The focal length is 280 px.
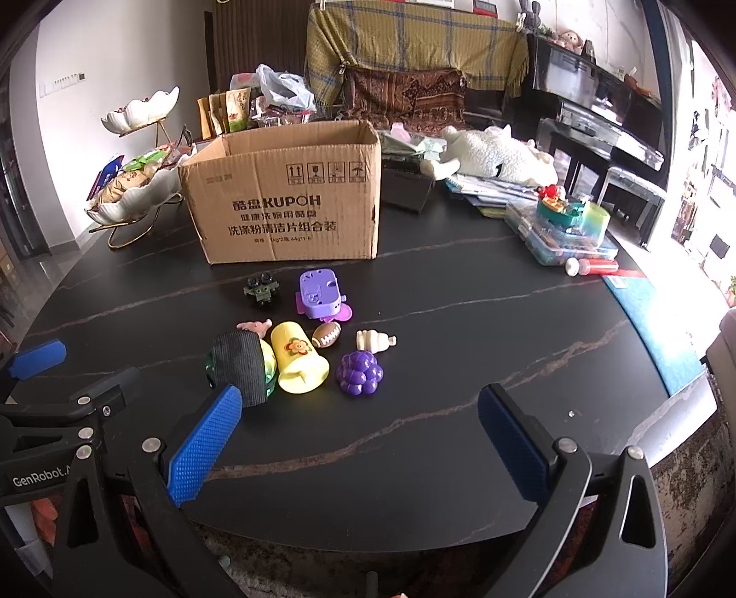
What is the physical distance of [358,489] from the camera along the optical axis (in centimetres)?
17.4

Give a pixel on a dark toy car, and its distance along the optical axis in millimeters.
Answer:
[261, 289], 297 millimeters

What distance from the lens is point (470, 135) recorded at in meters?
0.476

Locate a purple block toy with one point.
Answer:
[320, 292]

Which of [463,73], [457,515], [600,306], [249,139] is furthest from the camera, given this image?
[463,73]

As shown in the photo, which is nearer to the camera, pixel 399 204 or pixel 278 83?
pixel 399 204

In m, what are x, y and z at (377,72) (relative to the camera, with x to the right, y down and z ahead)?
(0.096, -1.248, 1.184)

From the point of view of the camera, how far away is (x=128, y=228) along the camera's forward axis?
1.585 feet

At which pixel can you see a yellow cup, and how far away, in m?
(299,364), 0.210 m

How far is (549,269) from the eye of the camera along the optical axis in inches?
14.05

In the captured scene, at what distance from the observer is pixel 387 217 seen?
44.5cm

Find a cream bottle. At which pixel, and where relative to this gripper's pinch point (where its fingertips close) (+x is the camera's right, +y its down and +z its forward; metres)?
(375, 342), offset (0.013, 0.002, 0.122)

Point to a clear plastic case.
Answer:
(561, 239)

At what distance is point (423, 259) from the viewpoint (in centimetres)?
36.5

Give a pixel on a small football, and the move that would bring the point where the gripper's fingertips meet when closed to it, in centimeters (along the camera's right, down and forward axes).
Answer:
(328, 335), offset (-3.1, -0.4, 12.8)

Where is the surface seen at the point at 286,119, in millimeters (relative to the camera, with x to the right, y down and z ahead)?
(-383, -929, 1214)

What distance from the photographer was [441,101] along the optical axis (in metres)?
1.293

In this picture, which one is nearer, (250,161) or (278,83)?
(250,161)

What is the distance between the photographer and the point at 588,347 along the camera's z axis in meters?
0.254

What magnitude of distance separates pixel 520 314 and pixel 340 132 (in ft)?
1.140

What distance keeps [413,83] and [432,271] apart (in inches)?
58.27

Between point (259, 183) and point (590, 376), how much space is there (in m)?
0.424

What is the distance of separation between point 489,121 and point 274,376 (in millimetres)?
1834
